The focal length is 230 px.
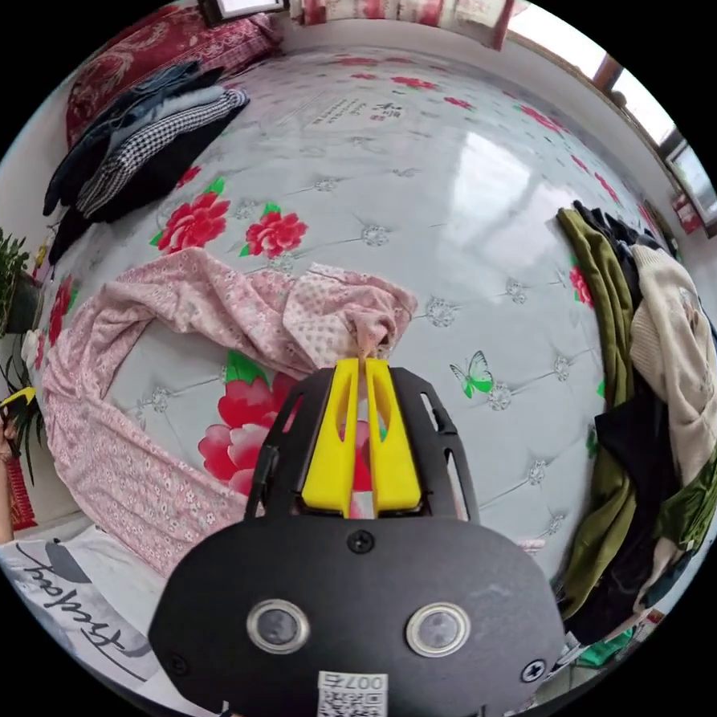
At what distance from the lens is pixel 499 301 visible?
0.230 meters

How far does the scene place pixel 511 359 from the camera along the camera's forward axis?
0.721ft

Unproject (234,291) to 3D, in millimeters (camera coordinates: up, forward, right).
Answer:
(66, 194, -119)

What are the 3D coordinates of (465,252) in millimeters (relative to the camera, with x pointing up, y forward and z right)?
(127, 239, 129)

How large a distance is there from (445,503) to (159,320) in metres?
0.344

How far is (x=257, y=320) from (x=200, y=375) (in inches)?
3.85

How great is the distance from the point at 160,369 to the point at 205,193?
0.941ft

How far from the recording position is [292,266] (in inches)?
9.22

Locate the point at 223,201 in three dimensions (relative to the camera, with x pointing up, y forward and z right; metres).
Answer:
(0.236, 0.254, -0.198)

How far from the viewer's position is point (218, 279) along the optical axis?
192 millimetres

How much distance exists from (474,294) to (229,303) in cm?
25.7

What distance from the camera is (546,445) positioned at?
8.07 inches

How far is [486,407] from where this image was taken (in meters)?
0.211

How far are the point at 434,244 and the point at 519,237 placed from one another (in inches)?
5.61

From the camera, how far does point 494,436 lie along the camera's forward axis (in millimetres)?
207

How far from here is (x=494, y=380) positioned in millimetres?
216

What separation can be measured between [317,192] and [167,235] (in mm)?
248

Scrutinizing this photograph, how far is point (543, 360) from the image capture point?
0.724ft
